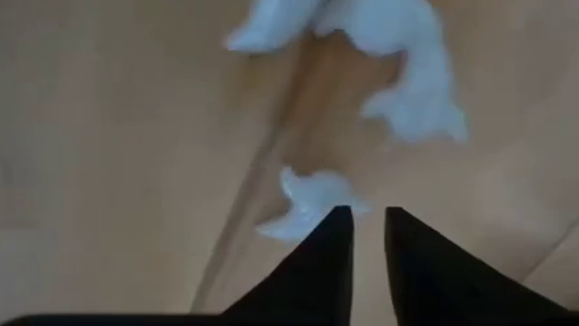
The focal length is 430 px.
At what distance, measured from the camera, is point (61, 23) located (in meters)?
0.09

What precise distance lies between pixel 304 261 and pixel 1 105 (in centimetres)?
7.4

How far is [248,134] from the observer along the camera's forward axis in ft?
0.37

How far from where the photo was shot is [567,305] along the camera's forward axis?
0.21 meters

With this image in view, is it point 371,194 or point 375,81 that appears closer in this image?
point 375,81

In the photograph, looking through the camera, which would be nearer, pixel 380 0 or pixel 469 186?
pixel 380 0

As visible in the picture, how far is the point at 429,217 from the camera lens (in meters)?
0.14

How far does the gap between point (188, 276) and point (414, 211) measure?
0.250 ft

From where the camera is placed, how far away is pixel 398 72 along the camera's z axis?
0.344ft

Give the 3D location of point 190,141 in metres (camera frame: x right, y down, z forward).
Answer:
(-0.024, -0.005, 0.110)

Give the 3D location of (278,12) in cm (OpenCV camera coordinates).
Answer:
(-0.2, -3.0, 8.6)

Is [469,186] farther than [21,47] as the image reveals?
Yes

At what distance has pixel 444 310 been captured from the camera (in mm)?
64

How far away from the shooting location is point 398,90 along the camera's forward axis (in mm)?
107

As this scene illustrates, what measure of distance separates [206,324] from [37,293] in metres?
0.12

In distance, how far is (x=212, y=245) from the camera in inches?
5.31

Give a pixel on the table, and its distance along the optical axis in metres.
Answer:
[68, 111], 0.101 metres

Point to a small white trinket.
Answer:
(306, 199)

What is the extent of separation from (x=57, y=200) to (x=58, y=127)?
22mm
